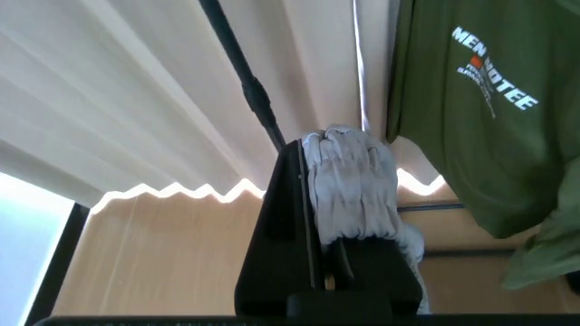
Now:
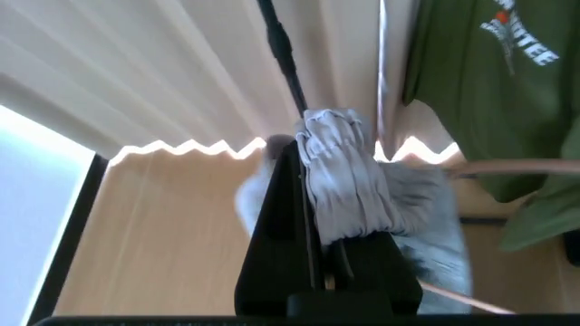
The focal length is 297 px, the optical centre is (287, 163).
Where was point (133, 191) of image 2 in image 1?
[116, 239]
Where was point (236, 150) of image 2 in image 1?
[223, 194]
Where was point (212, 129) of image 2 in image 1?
[196, 174]
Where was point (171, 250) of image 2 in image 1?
[157, 302]
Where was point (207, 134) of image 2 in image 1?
[191, 178]
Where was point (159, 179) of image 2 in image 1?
[144, 225]
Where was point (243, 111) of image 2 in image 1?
[227, 155]
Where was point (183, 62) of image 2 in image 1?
[163, 111]
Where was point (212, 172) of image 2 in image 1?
[199, 215]
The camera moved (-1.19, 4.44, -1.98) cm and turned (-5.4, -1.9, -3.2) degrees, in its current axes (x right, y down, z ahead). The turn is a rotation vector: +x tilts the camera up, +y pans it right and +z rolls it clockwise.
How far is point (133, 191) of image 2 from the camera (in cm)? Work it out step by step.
Same point in image 1: (116, 239)
Lens distortion: small
Corrected for the turn = (116, 239) rotated by (5.4, 1.9, 3.2) degrees = (129, 200)
Disparity in y = 200 - 191 = 9 px, too small to triangulate
Estimated depth ≈ 151.8 cm
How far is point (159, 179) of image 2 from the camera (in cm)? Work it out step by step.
Same point in image 1: (144, 225)
Lens distortion: small
Corrected for the turn = (144, 225) rotated by (5.4, 1.9, 3.2) degrees = (155, 188)
Disparity in y = 188 - 179 = 9 px, too small to triangulate
Estimated depth ≈ 149.3 cm
